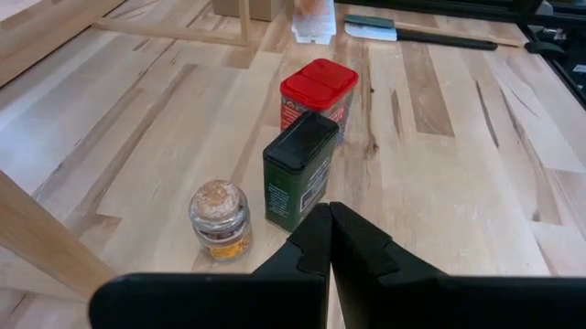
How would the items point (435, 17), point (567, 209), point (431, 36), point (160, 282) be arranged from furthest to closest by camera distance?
point (435, 17)
point (431, 36)
point (567, 209)
point (160, 282)

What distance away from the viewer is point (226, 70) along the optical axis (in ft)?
1.323

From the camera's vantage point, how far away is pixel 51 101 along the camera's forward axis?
34.2cm

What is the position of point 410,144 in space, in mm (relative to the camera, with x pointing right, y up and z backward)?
(127, 26, -326)

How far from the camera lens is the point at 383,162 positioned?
306mm

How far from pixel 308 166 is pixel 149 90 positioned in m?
0.271

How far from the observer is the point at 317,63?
0.879 ft

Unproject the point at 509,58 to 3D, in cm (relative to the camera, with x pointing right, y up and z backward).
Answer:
(34.3, 17.6, -47.0)

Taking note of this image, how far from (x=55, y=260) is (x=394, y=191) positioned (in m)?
0.255

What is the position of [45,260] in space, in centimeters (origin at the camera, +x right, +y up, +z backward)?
(-12.5, -4.7, -14.7)

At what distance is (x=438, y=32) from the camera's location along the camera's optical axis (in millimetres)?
517

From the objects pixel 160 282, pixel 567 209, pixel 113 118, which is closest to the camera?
pixel 160 282

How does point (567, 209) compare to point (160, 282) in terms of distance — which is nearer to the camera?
point (160, 282)

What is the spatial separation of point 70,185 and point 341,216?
0.279m

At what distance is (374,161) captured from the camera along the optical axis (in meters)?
0.306

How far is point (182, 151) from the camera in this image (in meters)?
0.301

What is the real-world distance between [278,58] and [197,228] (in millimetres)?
312

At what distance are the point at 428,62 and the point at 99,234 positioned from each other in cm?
46.9

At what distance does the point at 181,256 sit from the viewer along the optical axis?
22.8cm

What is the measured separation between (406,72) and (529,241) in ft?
0.878

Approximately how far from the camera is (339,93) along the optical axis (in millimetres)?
242

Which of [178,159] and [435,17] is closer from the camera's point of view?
[178,159]

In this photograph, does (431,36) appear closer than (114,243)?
No
